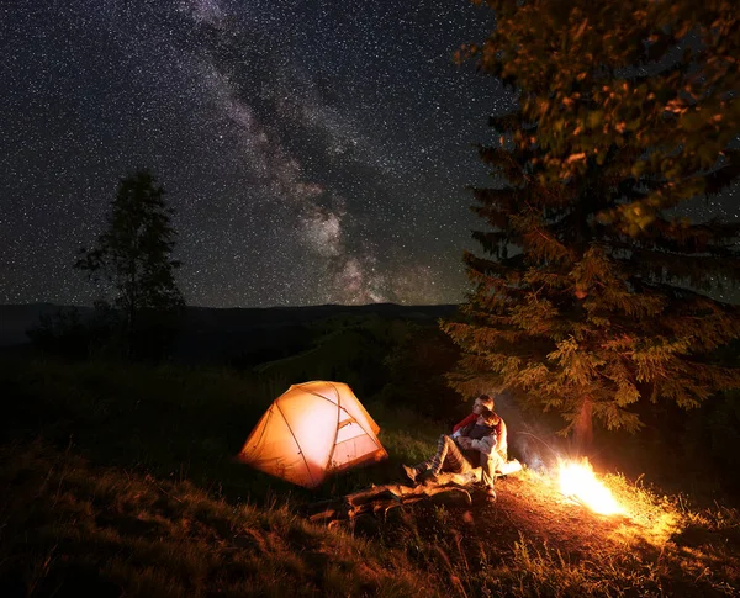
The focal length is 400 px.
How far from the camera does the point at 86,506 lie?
451 cm

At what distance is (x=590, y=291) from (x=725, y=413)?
13416mm

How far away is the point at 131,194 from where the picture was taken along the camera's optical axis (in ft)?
63.4

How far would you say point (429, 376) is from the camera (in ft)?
66.4

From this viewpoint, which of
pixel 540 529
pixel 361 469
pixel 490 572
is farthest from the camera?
pixel 361 469

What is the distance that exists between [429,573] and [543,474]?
19.1 ft

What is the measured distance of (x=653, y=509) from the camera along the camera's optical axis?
7.25 m

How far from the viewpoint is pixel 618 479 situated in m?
8.80

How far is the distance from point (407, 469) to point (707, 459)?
721 inches

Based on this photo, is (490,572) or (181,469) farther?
(181,469)

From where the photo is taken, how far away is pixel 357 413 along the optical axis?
31.5ft

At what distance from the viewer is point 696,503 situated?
8.39m

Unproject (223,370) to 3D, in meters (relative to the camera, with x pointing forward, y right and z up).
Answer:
(15.62, -5.65, -2.77)

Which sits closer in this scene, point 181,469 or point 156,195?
point 181,469

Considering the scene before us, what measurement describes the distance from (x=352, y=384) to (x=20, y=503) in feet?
73.9

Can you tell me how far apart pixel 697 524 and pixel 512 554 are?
366 centimetres

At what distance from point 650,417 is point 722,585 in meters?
14.9

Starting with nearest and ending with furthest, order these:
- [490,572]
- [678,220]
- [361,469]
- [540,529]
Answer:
[678,220] < [490,572] < [540,529] < [361,469]

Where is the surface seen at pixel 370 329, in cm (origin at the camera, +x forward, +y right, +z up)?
(3488, 5, -266)

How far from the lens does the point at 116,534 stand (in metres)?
3.98

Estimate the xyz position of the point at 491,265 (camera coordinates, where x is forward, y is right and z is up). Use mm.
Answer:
(10539, 3168, 868)

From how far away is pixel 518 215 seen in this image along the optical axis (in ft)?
30.1
